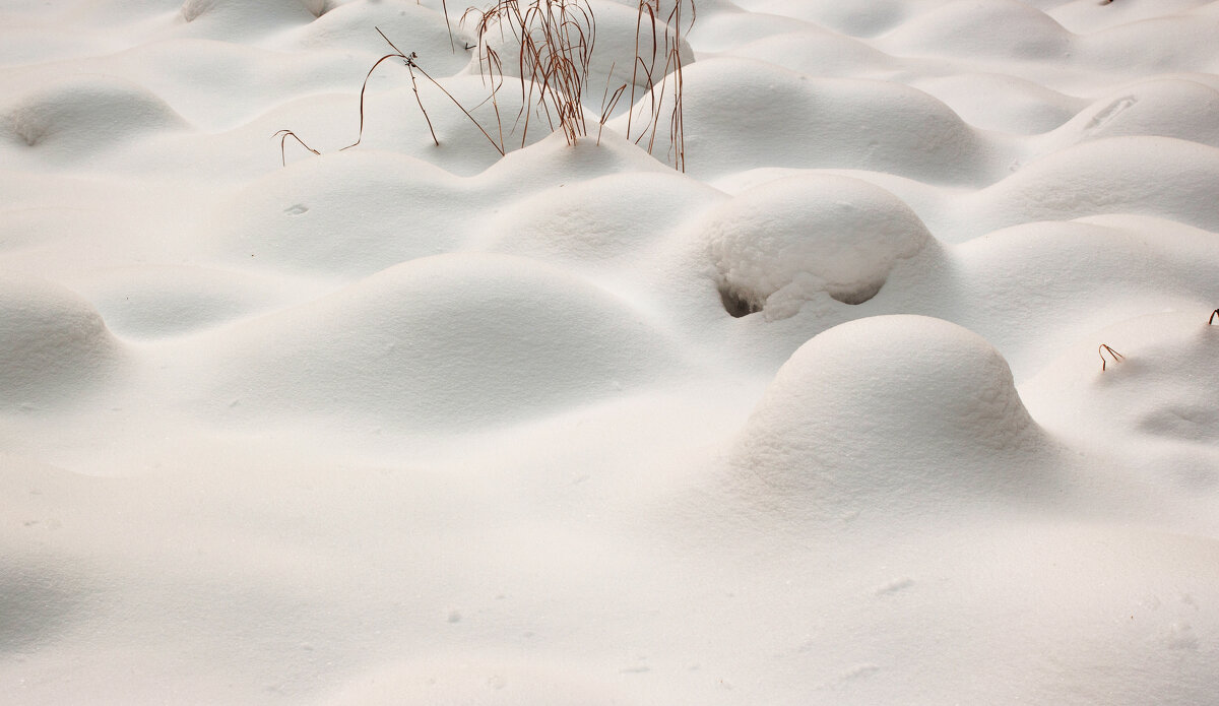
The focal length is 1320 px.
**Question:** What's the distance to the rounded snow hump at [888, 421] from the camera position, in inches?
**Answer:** 93.3 inches.

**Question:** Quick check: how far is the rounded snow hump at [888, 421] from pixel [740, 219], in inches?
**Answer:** 33.8 inches.

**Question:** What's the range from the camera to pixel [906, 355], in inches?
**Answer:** 94.9 inches.

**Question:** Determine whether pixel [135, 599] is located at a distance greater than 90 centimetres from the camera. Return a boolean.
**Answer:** True

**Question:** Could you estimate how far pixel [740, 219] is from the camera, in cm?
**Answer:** 308.3 centimetres.

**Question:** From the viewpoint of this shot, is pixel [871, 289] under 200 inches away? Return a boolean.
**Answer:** True

